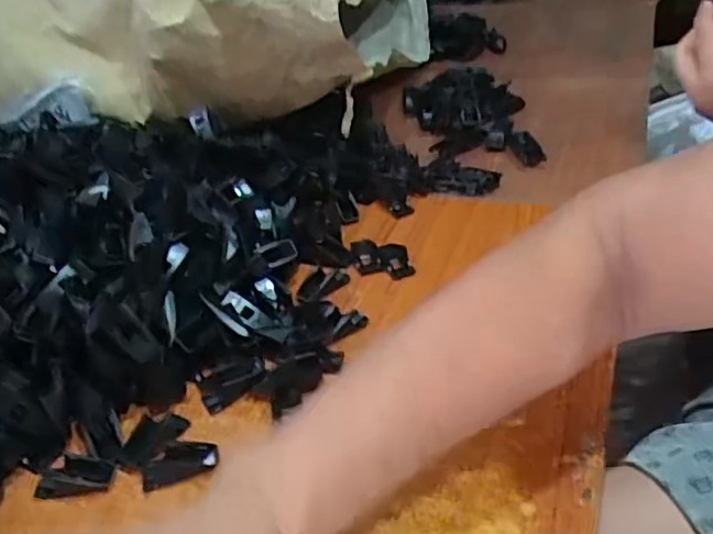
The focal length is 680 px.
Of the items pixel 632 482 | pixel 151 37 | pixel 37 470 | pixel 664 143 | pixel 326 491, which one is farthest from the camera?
pixel 664 143

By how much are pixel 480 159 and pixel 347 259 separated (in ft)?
0.66

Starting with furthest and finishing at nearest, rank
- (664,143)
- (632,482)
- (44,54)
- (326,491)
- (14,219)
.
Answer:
(664,143) > (44,54) > (632,482) > (14,219) > (326,491)

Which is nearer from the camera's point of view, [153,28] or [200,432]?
[200,432]

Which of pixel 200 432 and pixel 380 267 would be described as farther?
pixel 380 267

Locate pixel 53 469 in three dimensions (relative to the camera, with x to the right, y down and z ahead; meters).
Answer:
(-0.170, 0.114, 0.388)

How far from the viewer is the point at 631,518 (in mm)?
568

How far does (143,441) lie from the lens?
1.290ft

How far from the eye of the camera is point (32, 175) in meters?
0.49

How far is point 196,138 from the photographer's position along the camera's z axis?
22.17 inches

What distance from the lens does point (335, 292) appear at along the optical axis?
1.645 feet

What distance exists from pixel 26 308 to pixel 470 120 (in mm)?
483

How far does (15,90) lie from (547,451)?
2.235 feet

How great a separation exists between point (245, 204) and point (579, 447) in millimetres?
314

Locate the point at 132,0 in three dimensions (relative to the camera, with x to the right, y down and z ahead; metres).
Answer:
(-0.231, -0.276, 0.711)

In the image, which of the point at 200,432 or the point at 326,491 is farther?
the point at 200,432

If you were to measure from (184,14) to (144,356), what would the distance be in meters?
0.40

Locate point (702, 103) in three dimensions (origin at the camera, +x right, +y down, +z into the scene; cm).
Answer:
(32.7, -15.5, 62.4)

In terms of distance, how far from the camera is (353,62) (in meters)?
0.64

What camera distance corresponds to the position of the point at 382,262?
520 millimetres

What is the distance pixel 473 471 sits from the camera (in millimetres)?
354

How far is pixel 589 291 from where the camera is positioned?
12.30 inches

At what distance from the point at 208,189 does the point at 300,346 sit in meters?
0.16
